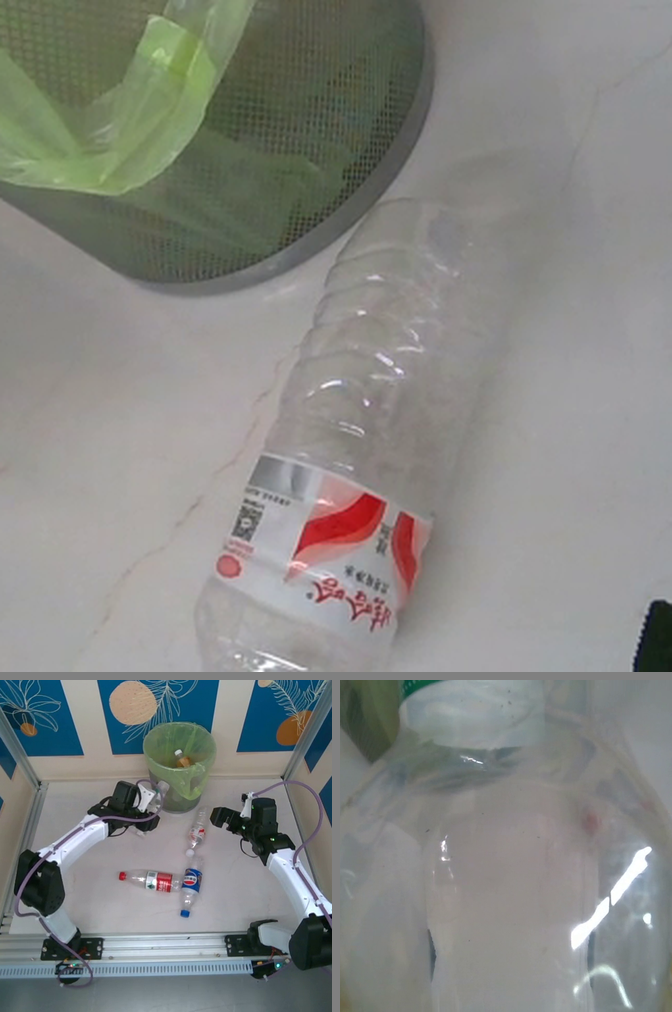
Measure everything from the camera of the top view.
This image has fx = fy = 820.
Looking at this wrist-camera photo, should the end effector go up or down to be pointed right at the bin @ <190, 76>?
up
Question for the scene: gripper goes 9 centimeters ahead in its facing direction — is the red-white label @ <346, 533> still beyond it? Yes or no?
yes
lateral delta fingertips to the red-white label @ <346, 533>
right 3.5 centimeters
Suppose you drive the end effector forward by 30 centimeters. Would you still come up short of the bin @ <190, 76>? Yes or no?
no
The gripper needs to line up with the bin @ <190, 76>; what side-to-side move does that take?
left 1.4 centimeters
